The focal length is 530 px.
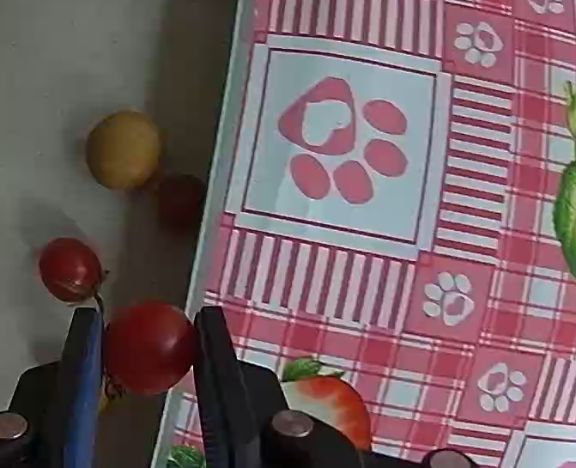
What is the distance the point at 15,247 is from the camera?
19.2 centimetres

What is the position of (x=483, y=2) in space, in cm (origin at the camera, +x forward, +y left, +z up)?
(18.7, -8.3, 8.8)

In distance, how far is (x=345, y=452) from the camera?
0.262 feet

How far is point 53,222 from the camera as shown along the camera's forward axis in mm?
191

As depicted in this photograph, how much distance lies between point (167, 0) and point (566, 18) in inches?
6.56

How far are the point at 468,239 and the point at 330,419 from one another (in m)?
0.081

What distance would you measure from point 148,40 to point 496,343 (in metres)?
0.176

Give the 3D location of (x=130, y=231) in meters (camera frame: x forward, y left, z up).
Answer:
(0.190, 0.058, 0.001)

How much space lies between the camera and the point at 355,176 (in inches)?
7.43

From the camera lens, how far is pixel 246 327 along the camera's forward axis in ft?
0.621

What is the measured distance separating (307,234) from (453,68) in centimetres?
8.4

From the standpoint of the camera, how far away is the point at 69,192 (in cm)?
19.1

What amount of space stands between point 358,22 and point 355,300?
10.2cm

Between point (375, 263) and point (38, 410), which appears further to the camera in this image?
point (375, 263)

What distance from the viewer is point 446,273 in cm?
18.6

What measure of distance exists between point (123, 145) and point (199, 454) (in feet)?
0.389

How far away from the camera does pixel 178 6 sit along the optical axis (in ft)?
0.632

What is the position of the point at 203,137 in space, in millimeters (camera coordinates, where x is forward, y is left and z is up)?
(190, 30, 35)

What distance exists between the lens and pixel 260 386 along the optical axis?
9.9 cm

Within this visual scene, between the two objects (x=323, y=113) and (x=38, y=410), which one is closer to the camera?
(x=38, y=410)
